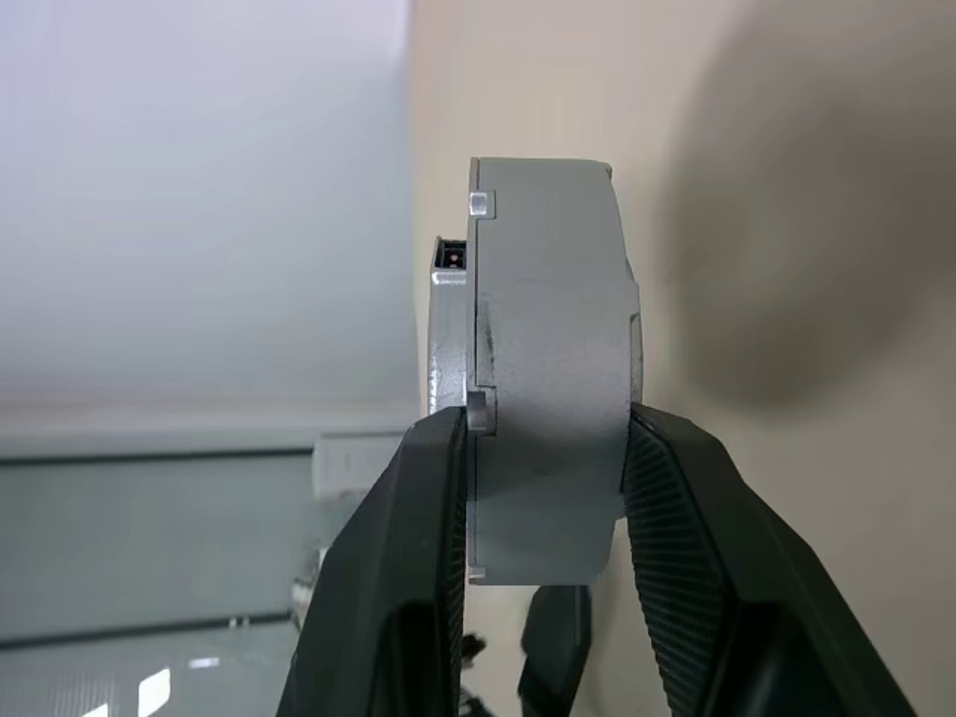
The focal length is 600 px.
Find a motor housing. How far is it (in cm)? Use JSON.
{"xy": [553, 344], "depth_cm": 9.0}
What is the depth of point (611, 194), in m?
0.111
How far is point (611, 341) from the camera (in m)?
0.090
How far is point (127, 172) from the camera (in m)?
0.825
